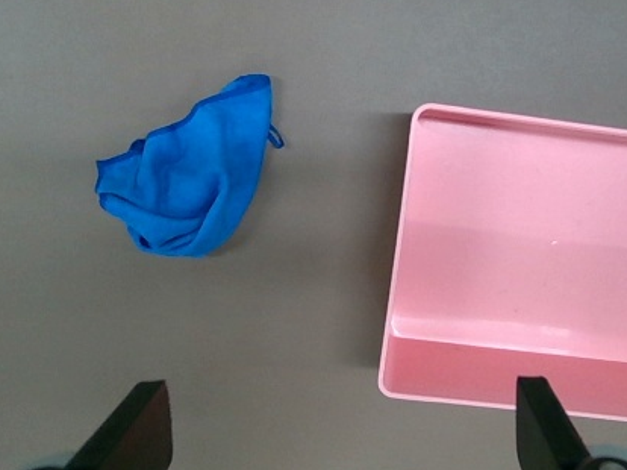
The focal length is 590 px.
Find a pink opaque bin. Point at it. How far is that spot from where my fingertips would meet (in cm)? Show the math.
Where the fingertips would meet: pixel (343, 388), depth ≈ 16.4 cm
Pink opaque bin: pixel (559, 264), depth ≈ 56.9 cm
Forward = object depth − fingertip depth = 56.9 − 16.4 = 40.5 cm
Right of the fingertips ≈ 18.3 cm
Down from the fingertips ≈ 2.7 cm
Distance = √(forward² + right² + down²) = √(40.5² + 18.3² + 2.7²) = 44.5 cm
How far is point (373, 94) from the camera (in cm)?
55.0
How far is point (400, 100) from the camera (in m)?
0.550
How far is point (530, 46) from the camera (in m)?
0.544
